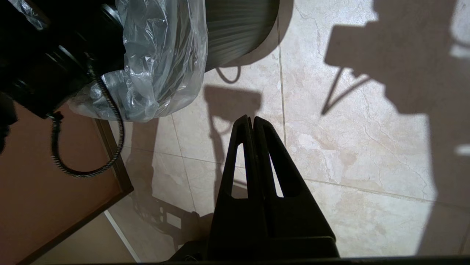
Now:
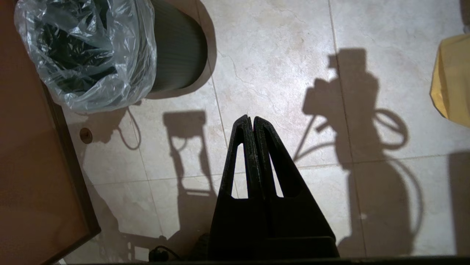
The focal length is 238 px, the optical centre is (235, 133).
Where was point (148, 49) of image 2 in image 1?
[191, 42]
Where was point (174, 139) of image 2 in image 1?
[216, 119]
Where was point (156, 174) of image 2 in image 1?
[192, 153]
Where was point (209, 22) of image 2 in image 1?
out of view
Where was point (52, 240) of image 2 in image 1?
[86, 199]
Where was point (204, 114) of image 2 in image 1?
[260, 97]
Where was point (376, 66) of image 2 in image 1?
out of view
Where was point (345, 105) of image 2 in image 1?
out of view
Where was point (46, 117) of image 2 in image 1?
hidden
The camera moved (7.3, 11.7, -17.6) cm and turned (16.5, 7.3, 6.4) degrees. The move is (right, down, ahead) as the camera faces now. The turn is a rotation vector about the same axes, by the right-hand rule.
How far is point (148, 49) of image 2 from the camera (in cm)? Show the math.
Match in image 1: (191, 42)
Lens distortion: small
Without the rotation = (191, 42) rotated by (-16.5, -7.3, -6.4) degrees = (156, 120)
Parallax in y = 120 − 49 = 71 px
Pixels from centre = 120 − 133 = -13 px
Depth = (focal length × move down − pixels from centre × move ahead) ÷ parallax = (238 × 11.7 − (-13) × (-17.6)) ÷ 71 = (2784.6 − 228.8) ÷ 71 = 2555.8 ÷ 71 = 36.0 cm
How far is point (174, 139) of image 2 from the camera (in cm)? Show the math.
Match in image 1: (216, 119)
Lens distortion: small
Without the rotation = (216, 119) rotated by (-16.5, -7.3, -6.4) degrees = (186, 193)
Parallax in y = 193 − 139 = 54 px
Pixels from centre = 193 − 133 = 60 px
Depth = (focal length × move down − pixels from centre × move ahead) ÷ parallax = (238 × 11.7 − 60 × (-17.6)) ÷ 54 = (2784.6 − (-1056)) ÷ 54 = 3840.6 ÷ 54 = 71.1 cm
